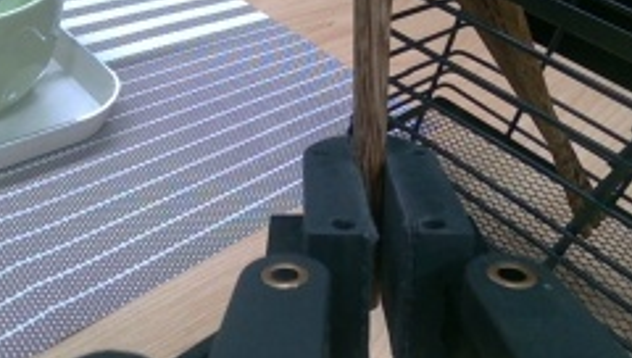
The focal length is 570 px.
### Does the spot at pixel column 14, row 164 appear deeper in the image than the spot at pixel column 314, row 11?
no

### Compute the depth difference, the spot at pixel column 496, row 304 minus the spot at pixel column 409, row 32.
-36.1cm

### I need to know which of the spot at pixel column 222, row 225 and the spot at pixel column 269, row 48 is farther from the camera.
the spot at pixel column 269, row 48

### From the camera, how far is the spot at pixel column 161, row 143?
28.1cm

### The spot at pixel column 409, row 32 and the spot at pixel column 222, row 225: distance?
24.7cm

